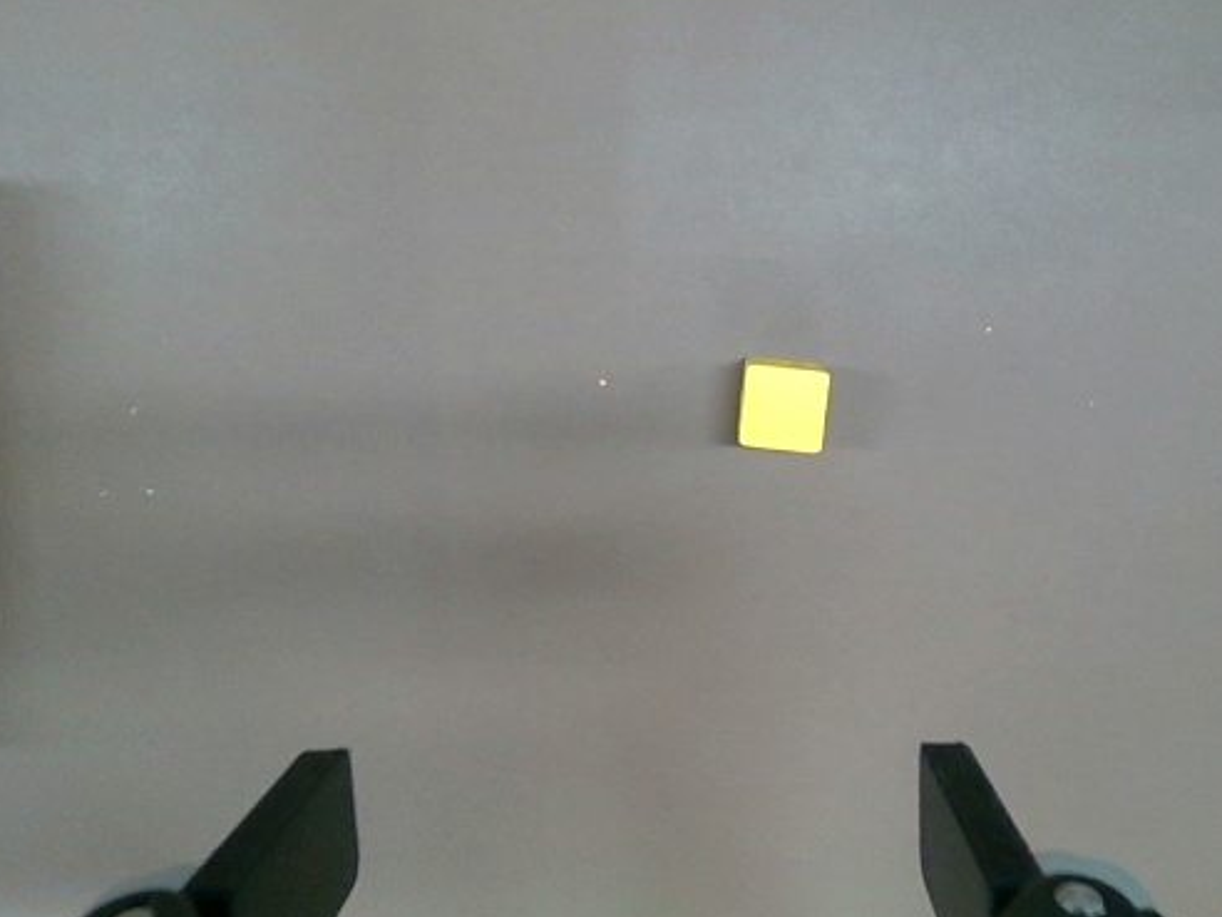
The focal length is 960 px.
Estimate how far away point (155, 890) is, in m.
0.11
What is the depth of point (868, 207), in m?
0.59
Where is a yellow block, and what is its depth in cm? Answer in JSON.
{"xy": [786, 391], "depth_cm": 56.7}
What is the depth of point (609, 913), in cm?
67.9
